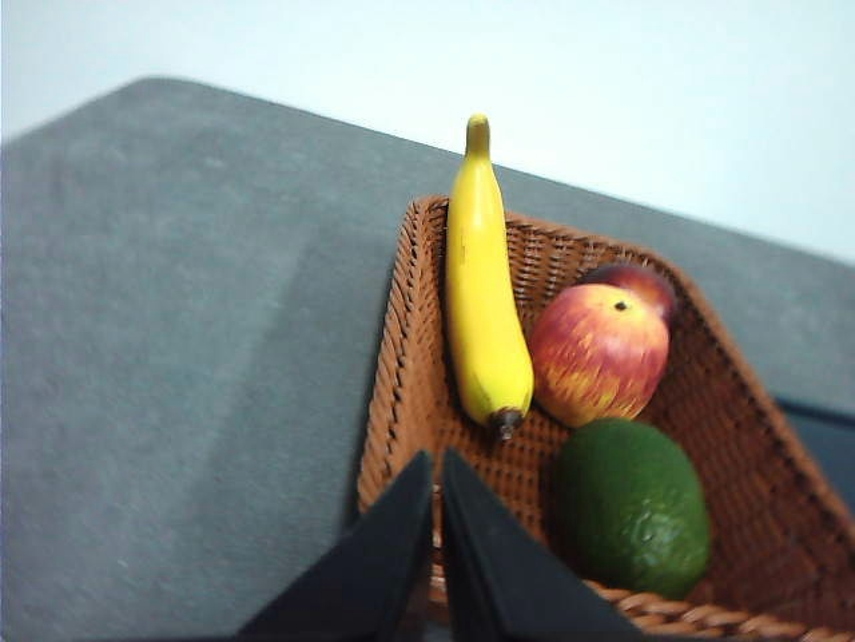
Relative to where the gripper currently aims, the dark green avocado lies 2.8 inches right and 2.7 inches down.
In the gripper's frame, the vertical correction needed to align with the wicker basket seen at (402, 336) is 1.1 inches down.
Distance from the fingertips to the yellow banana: 8.2 inches.
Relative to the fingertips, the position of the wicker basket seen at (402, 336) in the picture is higher.
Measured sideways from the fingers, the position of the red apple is 3.1 inches right.
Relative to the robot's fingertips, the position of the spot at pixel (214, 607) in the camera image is lower.
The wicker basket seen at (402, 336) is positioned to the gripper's left.
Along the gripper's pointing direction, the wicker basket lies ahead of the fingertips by 5.5 inches.
